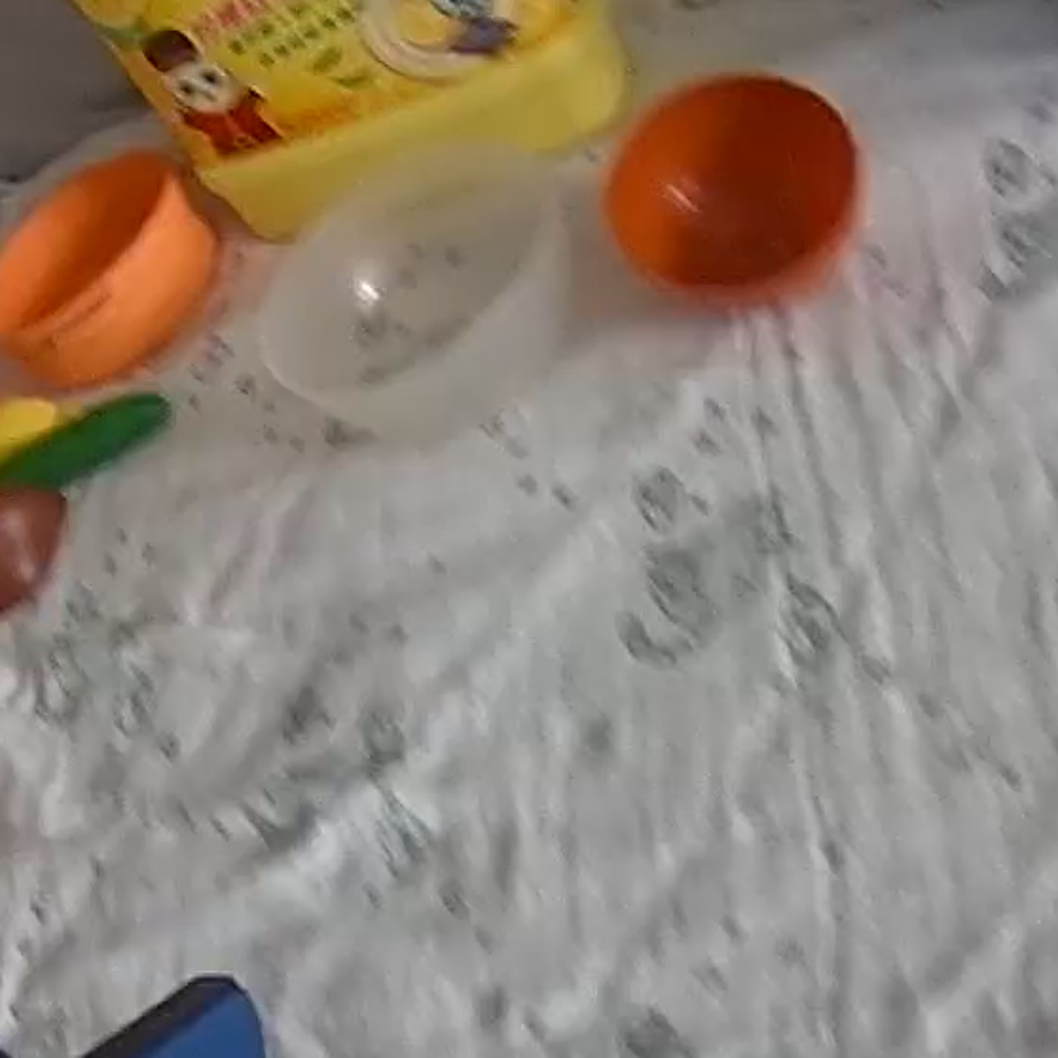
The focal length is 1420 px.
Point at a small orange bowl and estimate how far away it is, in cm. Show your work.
Position in the image: (736, 182)
Endpoints: (603, 191), (857, 191)
Apparent size = 857 − 603 = 254 px
Physical size ≈ 6.4 cm
Distance from the camera = focal length × physical size ÷ apparent size = 1420 × 6.4 ÷ 254 = 35.8 cm
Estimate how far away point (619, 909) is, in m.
0.284
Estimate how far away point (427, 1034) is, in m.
0.283
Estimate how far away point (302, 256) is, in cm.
38.0
